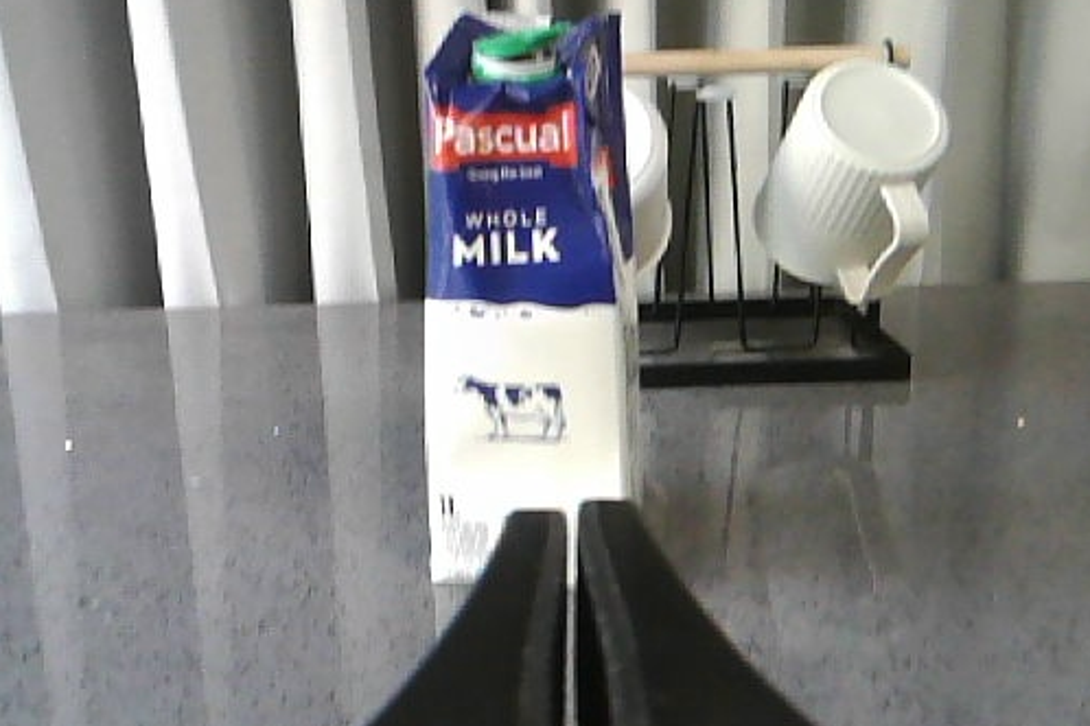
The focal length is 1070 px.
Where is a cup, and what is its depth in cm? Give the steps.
Pixel: (841, 213)
Endpoints: (810, 280), (907, 75)
Size in pixels = √((907 - 810)² + (280 - 75)²) = 227 px
True size ≈ 12.0 cm
Depth = focal length × true size / size in pixels = 1070 × 12.0 / 227 = 56.6 cm
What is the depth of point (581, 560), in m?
0.106
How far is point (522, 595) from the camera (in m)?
0.094
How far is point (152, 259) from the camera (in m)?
0.799
